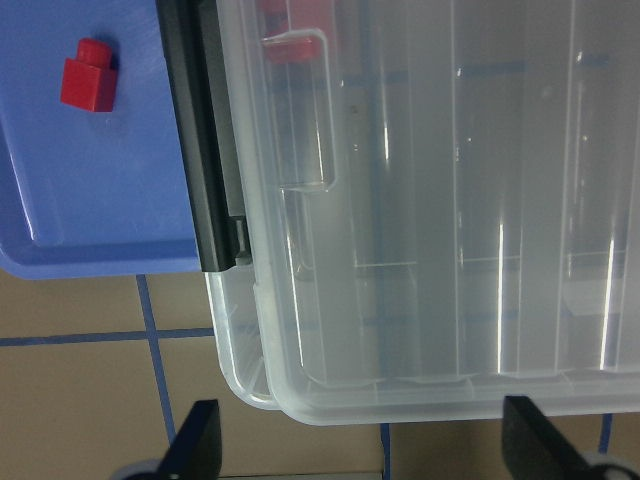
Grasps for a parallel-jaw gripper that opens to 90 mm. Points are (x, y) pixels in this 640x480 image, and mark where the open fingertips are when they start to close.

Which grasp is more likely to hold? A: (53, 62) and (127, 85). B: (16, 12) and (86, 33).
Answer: A

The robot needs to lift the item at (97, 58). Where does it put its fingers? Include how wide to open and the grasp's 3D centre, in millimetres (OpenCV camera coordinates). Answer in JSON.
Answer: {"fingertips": [[56, 63], [123, 84]], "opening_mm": 58, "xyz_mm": [-196, -142, 391]}

